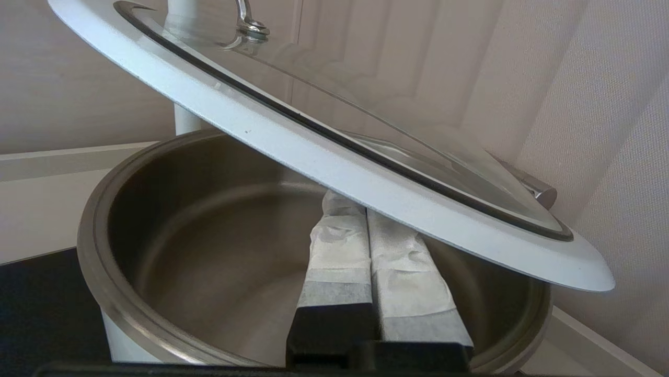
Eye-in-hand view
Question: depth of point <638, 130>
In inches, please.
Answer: 11.3 in.

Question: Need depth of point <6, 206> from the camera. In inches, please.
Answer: 14.2 in.

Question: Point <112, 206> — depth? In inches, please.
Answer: 7.9 in.

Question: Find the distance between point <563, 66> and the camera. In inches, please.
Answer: 12.7 in.

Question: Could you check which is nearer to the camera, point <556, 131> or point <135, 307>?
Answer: Point <135, 307>.

